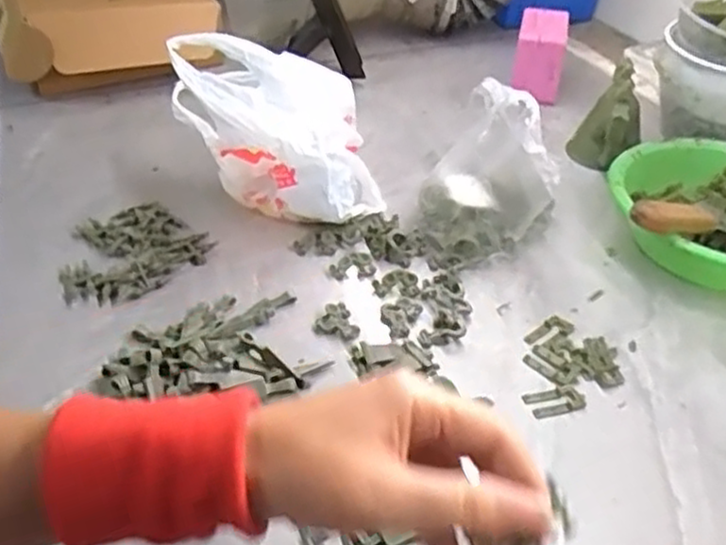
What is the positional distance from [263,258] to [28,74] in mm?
463

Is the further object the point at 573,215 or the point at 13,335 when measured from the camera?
the point at 573,215

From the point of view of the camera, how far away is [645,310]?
2.156 feet

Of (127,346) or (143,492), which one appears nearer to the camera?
(143,492)

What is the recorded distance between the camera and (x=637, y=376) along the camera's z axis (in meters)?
0.59

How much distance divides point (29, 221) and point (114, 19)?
0.34 metres

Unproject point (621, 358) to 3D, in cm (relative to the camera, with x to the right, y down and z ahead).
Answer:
(20.3, 6.6, 60.6)

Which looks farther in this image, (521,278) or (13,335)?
(521,278)

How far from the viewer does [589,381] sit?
0.58m

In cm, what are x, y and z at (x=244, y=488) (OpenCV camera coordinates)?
(-5.0, 8.9, 31.0)

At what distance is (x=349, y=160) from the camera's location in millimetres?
711

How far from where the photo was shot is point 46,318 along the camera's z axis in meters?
0.62

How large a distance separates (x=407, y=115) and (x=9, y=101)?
1.734ft

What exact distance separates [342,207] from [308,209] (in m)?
0.03

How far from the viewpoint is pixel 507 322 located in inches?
24.94

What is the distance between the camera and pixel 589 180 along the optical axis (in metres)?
0.83

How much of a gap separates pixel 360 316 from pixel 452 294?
84 mm

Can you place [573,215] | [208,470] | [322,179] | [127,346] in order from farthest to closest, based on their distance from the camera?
1. [573,215]
2. [322,179]
3. [127,346]
4. [208,470]

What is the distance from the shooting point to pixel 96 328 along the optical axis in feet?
1.98

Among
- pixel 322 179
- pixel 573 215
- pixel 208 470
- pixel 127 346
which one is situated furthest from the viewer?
pixel 573 215

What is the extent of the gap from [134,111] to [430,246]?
46.5 cm

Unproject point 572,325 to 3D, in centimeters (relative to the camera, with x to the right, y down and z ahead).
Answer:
(17.1, 4.2, 62.7)

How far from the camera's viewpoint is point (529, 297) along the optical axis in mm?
658
